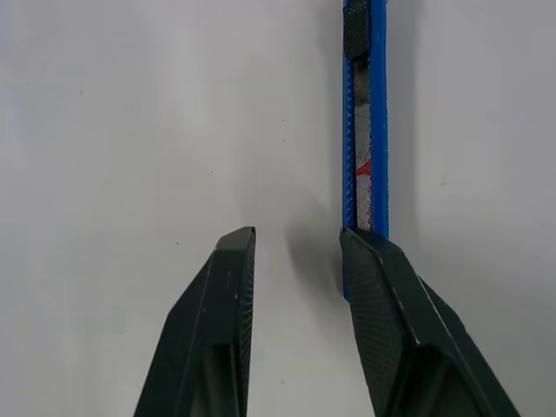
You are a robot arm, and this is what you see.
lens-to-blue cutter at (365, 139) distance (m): 0.104
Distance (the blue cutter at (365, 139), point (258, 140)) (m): 0.037
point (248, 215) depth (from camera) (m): 0.119
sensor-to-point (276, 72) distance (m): 0.120
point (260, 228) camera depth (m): 0.117
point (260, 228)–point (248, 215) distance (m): 0.006
